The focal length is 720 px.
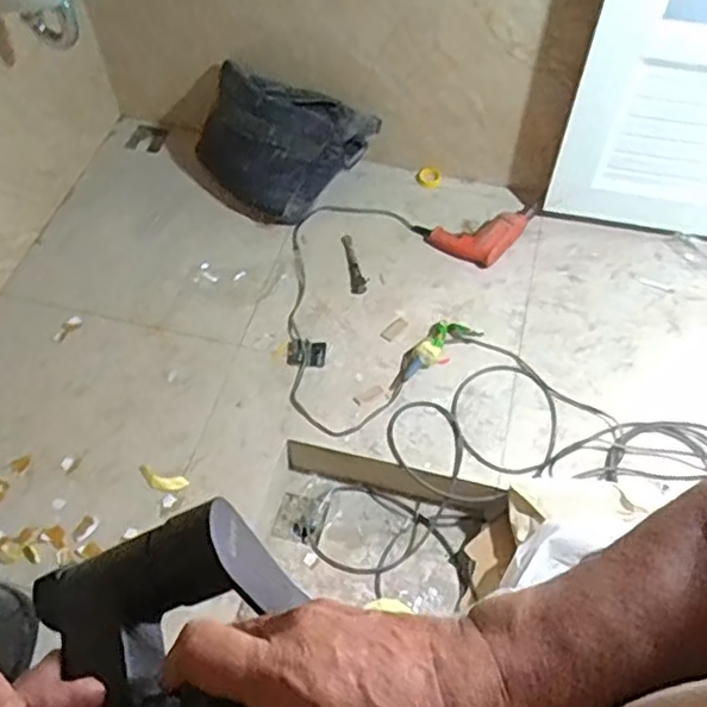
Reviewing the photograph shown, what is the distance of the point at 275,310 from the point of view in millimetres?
1635

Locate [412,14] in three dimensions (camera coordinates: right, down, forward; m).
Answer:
(0.126, -0.726, 1.545)

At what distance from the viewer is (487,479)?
1.401 meters

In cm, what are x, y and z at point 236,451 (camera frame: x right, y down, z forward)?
(-23.6, 19.8, 144.9)

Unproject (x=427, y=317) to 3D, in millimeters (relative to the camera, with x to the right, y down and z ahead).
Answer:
(169, -82, 1632)

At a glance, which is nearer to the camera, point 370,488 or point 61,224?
point 370,488

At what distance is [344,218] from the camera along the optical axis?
5.851 ft

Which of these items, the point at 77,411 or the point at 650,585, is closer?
the point at 650,585

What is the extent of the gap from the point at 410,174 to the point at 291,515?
92.3 cm

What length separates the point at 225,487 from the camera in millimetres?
1445

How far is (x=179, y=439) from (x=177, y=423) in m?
0.037

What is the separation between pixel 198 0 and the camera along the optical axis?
1.695 m

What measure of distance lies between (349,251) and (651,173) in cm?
70.9

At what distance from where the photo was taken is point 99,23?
5.926ft

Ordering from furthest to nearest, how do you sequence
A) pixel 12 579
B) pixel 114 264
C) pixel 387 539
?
pixel 114 264 → pixel 387 539 → pixel 12 579

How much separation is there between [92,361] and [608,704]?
4.830 feet

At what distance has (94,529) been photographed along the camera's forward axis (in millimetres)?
1335

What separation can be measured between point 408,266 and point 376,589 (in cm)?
72.3

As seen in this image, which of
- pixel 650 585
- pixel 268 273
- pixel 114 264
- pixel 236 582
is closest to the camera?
pixel 650 585

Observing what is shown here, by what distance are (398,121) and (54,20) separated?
792 mm

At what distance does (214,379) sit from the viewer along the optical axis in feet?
5.058

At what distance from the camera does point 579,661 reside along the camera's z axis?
0.290m

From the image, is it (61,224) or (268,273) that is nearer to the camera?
(268,273)
